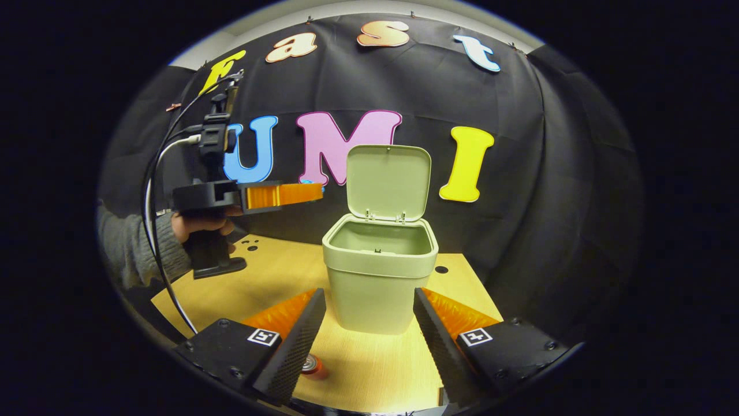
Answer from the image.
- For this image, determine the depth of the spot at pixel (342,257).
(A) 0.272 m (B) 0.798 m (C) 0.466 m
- (A)
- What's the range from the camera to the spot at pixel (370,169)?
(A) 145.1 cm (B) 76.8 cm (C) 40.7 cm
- (C)
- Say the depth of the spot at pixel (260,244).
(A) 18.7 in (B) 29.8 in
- (B)
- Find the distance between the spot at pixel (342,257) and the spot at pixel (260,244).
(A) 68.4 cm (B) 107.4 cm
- (A)
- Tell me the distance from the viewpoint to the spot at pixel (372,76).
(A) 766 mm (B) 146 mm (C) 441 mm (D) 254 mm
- (C)
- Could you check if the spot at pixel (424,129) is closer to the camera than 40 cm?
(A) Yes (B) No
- (B)
